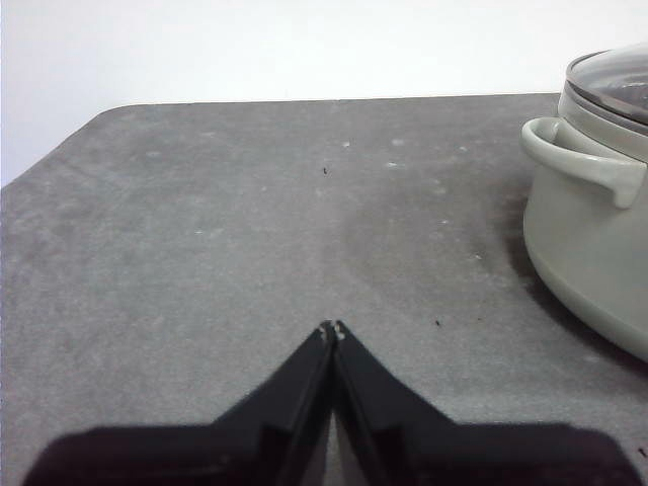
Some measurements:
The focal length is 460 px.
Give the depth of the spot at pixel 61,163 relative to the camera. 0.542 m.
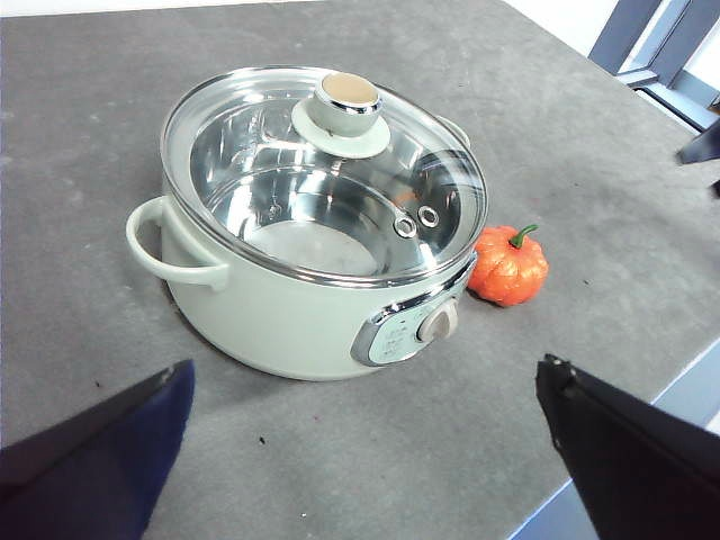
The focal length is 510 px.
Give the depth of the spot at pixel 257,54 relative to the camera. 0.725 m.
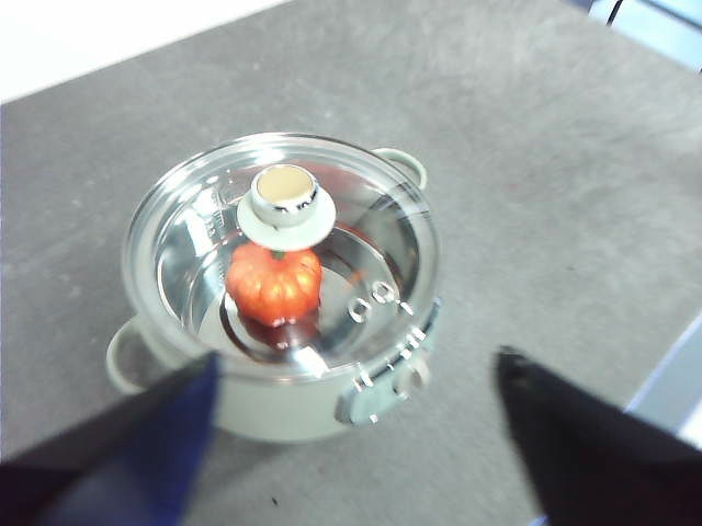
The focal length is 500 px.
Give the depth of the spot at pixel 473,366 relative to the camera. 0.484 m.
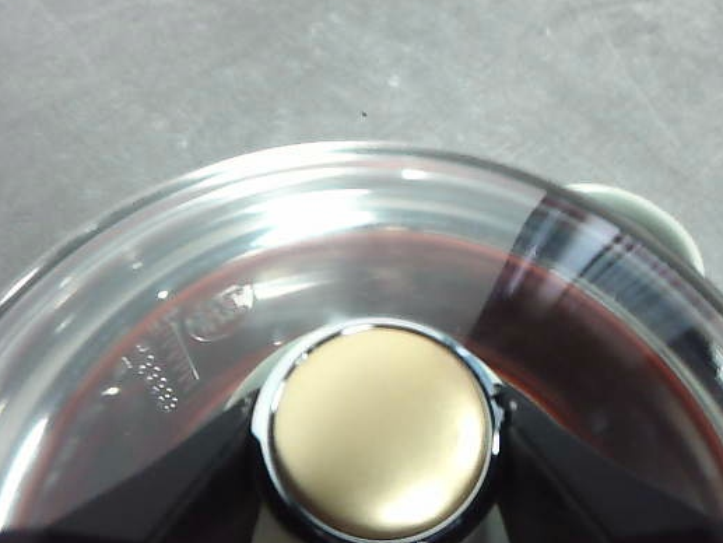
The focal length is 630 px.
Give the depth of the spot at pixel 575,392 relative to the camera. 0.183 m.
